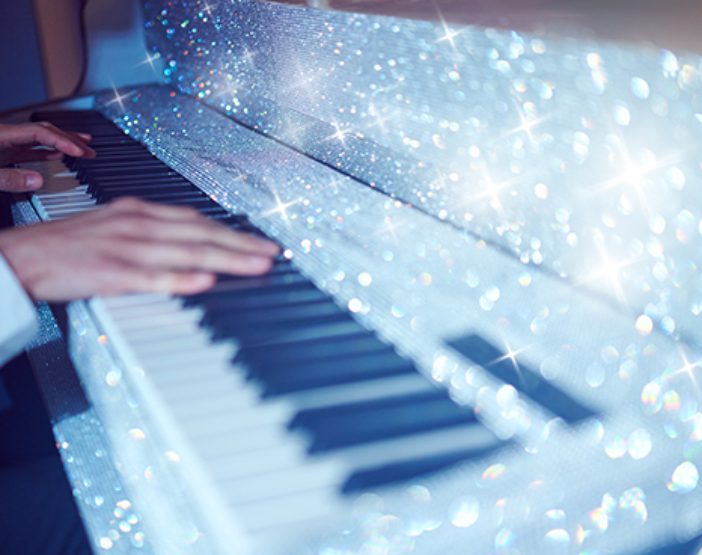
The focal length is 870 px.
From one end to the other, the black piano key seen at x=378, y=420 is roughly 8.5 cm.
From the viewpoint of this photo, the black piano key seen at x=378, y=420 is 41.4 cm away.
